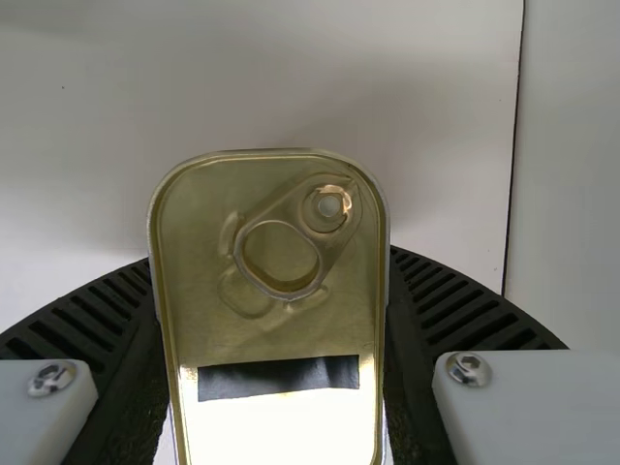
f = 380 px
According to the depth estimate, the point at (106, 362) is 72 millimeters from the camera.
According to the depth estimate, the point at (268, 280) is 86 millimeters from the camera.
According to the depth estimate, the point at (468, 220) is 166 millimeters from the camera.
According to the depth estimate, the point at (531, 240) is 168 millimeters from the camera.
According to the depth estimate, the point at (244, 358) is 89 millimeters from the camera.
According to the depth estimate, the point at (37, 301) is 141 millimeters from the camera.
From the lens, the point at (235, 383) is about 89 millimeters away.
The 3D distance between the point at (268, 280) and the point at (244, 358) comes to 20 millimeters.
